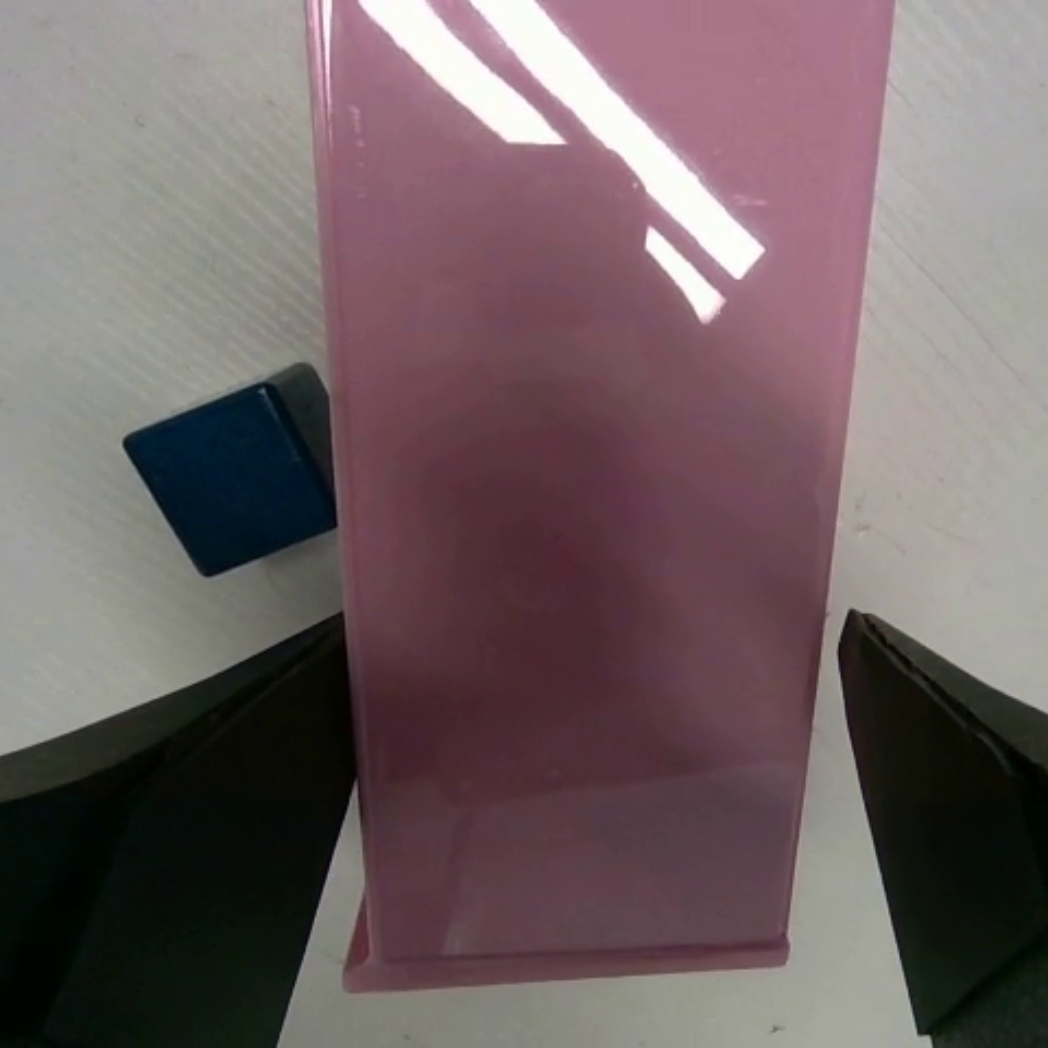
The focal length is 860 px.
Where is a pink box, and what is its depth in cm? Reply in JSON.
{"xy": [603, 328], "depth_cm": 11.2}
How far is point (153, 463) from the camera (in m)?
0.154
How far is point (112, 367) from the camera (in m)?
0.174
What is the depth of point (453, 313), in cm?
10.9
